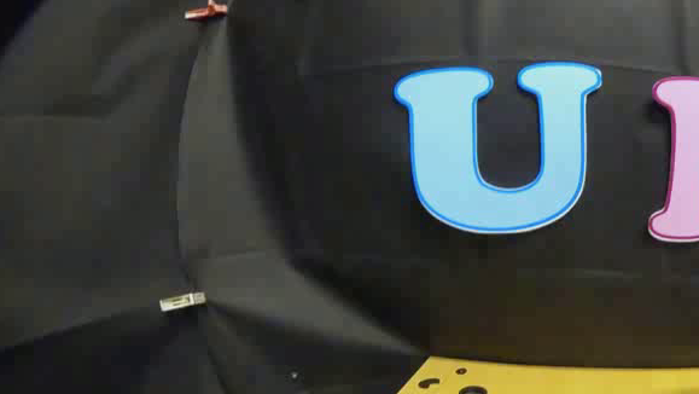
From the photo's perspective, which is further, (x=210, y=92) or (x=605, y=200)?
(x=210, y=92)

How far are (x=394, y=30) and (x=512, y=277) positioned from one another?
56.9 cm

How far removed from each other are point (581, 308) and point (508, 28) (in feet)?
1.923

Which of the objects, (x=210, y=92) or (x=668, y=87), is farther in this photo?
(x=210, y=92)

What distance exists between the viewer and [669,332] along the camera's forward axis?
0.469m

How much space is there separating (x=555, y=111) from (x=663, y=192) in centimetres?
23.8

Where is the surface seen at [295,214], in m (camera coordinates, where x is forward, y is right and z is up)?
(0.816, -0.116, -0.037)

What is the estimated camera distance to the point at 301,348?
2.536 feet

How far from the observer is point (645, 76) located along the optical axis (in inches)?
18.54

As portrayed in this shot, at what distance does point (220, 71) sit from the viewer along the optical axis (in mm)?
804

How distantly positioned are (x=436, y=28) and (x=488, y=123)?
232 mm

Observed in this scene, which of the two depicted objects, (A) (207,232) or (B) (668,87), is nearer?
(B) (668,87)

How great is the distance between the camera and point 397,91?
674 mm

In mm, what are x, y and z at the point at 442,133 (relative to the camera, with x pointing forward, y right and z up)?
(639, 151, 124)

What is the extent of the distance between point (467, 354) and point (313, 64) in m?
0.746

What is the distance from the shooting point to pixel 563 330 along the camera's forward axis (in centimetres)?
57.9

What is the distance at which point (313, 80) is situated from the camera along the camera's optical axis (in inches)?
30.33

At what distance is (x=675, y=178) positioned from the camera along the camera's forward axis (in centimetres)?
45.1

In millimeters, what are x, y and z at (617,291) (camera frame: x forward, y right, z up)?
(520, 449, -178)

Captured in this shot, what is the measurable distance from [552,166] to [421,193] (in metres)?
0.229

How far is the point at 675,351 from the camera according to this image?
462 mm
